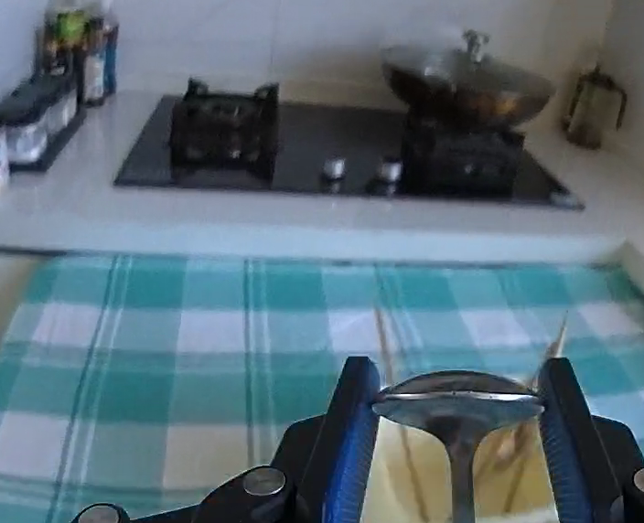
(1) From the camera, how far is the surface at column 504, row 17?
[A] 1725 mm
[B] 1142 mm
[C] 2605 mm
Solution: B
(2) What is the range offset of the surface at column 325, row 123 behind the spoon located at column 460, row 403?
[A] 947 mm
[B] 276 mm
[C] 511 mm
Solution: A
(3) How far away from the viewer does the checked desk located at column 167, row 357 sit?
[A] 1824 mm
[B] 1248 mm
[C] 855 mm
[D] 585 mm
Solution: D
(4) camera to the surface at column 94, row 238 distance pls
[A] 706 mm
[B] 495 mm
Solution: A
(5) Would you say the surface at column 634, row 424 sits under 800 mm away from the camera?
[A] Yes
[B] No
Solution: A
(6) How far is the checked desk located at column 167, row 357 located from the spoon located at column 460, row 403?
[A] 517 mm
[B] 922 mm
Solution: A
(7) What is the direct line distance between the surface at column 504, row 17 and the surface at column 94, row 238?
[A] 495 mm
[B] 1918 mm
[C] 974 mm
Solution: C
